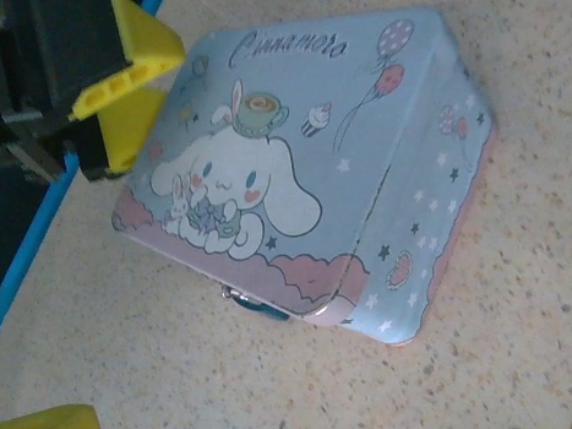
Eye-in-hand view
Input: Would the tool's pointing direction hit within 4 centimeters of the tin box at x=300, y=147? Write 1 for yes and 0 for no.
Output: 1
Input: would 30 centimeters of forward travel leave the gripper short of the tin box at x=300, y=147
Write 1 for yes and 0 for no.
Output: 0
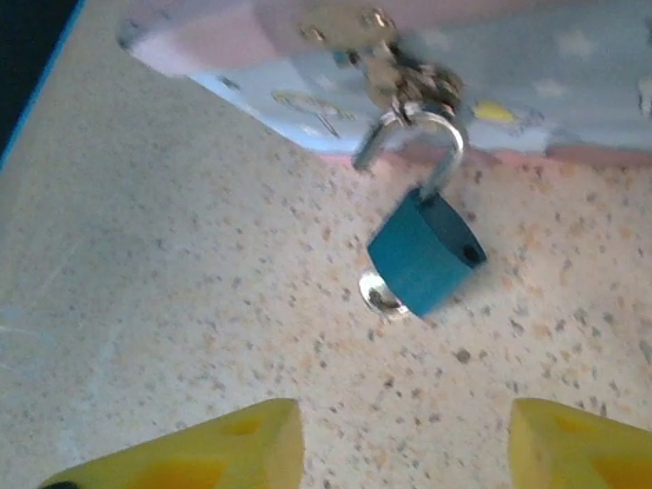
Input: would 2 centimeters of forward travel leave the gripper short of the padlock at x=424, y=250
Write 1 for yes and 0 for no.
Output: 1
